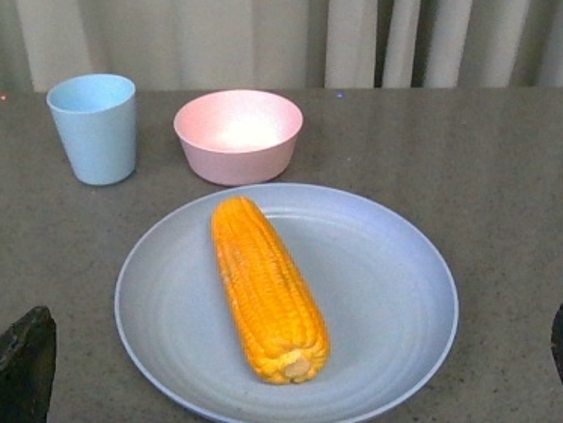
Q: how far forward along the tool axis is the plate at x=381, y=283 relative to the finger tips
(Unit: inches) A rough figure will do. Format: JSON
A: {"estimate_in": 10}
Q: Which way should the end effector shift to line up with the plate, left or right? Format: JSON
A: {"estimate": "right"}
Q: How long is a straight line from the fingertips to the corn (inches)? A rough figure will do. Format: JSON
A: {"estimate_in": 10}
